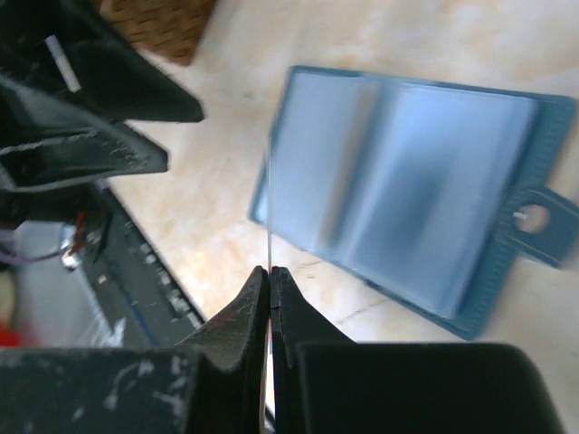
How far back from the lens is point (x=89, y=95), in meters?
Looks like 0.223 meters.
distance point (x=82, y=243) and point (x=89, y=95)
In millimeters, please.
Best guess: 301 millimeters.
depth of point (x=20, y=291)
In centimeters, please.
69.1 centimeters from the camera.
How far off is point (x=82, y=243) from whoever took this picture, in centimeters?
That's 47.1 centimeters.
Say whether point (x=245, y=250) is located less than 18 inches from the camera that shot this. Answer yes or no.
Yes
